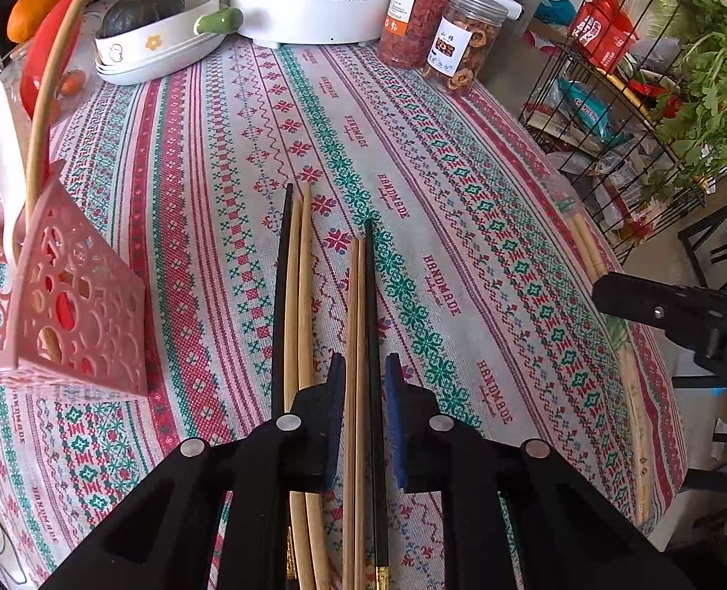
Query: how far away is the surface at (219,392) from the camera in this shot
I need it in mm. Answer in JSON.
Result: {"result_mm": 140}
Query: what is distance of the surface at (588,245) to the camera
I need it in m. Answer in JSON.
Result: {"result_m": 0.127}
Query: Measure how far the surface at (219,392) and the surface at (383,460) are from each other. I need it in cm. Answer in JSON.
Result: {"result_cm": 8.8}
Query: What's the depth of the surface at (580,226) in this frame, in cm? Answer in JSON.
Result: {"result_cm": 12.9}
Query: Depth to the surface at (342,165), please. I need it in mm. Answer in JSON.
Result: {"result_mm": 210}
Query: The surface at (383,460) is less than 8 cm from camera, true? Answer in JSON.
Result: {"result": false}
